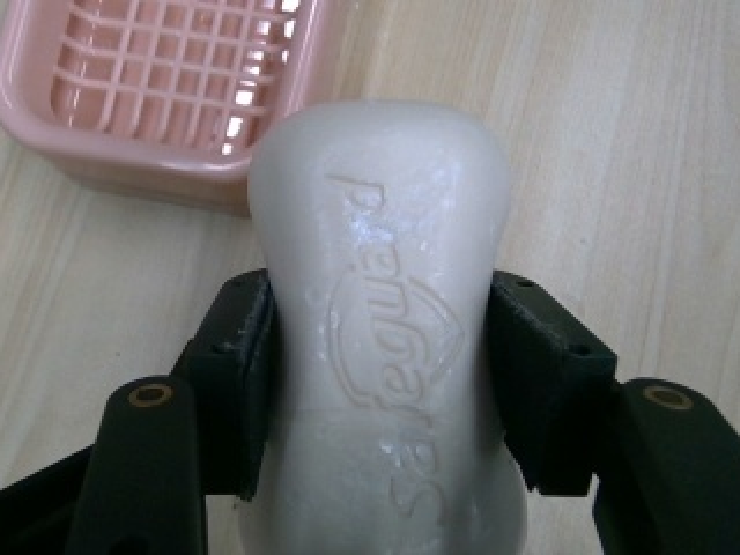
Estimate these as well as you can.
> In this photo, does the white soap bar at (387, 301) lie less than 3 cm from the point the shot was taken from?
nope
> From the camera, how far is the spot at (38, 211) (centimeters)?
15.2 cm
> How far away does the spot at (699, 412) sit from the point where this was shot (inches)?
2.6 in
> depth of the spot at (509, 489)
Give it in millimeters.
80 mm
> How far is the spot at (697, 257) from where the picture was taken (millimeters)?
162 mm
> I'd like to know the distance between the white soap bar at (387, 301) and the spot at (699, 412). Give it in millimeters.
42 mm
